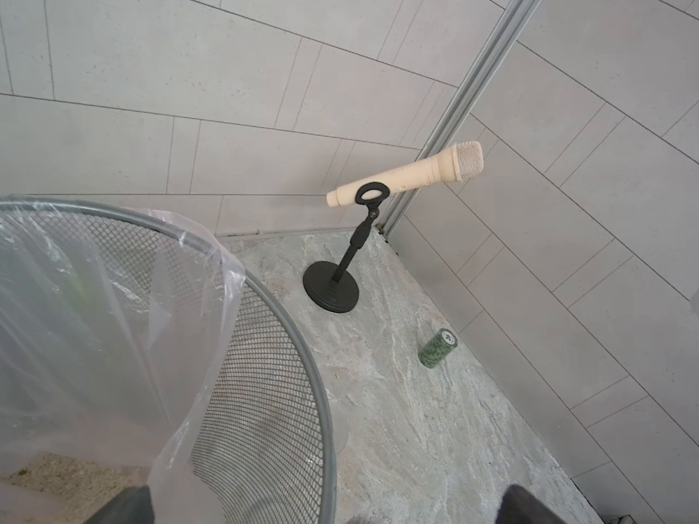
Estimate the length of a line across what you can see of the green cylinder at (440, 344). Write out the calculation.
Physical size ≈ 7.7 cm
Opposite edges: (422, 363), (453, 332)
Size in the image = √((453 - 422)² + (363 - 332)²) = 44 px
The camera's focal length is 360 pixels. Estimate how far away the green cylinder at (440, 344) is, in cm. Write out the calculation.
Distance from the camera = focal length · physical size / size in the image = 360 · 7.7 / 44 = 63.0 cm
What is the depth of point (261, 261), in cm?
65.6
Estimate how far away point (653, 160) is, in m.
0.551
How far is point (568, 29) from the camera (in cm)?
61.1
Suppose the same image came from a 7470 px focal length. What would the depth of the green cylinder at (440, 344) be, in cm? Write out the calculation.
Distance from the camera = focal length · physical size / size in the image = 7470 · 7.7 / 44 = 1307.2 cm
